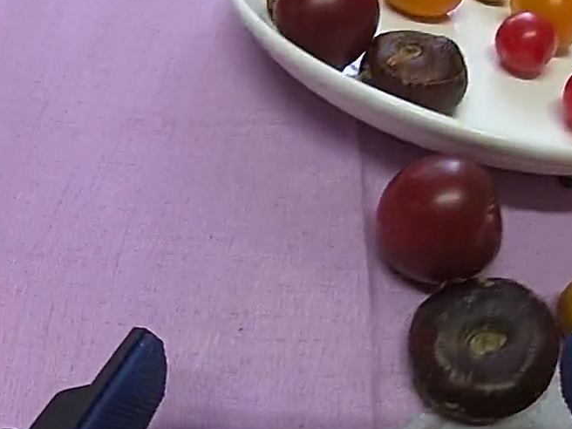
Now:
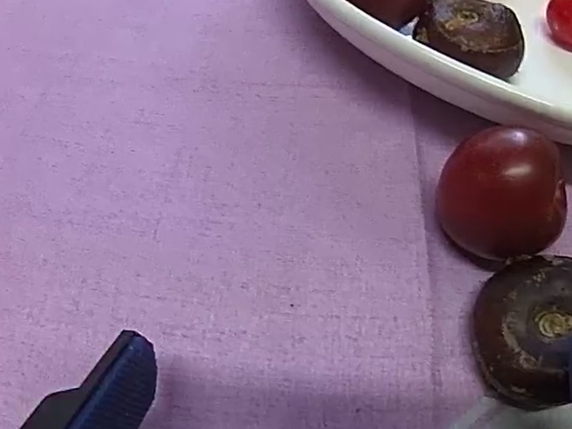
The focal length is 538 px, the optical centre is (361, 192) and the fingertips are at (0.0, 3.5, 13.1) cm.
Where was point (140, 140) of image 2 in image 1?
[105, 179]
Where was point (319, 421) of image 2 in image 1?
out of view
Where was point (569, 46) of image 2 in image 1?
[518, 73]
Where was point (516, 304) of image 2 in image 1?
[447, 325]
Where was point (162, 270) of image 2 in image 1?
[123, 298]
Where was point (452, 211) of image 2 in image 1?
[389, 238]
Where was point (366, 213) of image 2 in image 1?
[311, 242]
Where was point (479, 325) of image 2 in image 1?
[414, 345]
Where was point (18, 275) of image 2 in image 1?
out of view
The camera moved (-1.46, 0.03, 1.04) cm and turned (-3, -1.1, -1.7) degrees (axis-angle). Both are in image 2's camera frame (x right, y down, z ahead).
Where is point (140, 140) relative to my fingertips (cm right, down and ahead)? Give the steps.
Same point in image 1: (105, 179)
Lens distortion: too large to triangulate
Depth by eye ≈ 16.7 cm
Right of the camera ≈ -7.3 cm
Down from the camera ≈ -1.7 cm
From the fingertips = (right, down, depth) - fingertips = (-7.3, -1.7, 16.7) - (0.0, 3.5, 13.1) = (-7.3, -5.2, 3.6) cm
Between the fingers? no
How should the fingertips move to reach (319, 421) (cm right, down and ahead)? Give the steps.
Same point in image 1: out of view, so can't triangulate
Depth by eye ≈ 12.4 cm
Right of the camera ≈ -1.0 cm
Down from the camera ≈ 5.7 cm
From the fingertips = (right, down, depth) - fingertips = (-1.0, 5.7, 12.4) - (0.0, 3.5, 13.1) = (-1.0, 2.2, -0.7) cm
Between the fingers? no
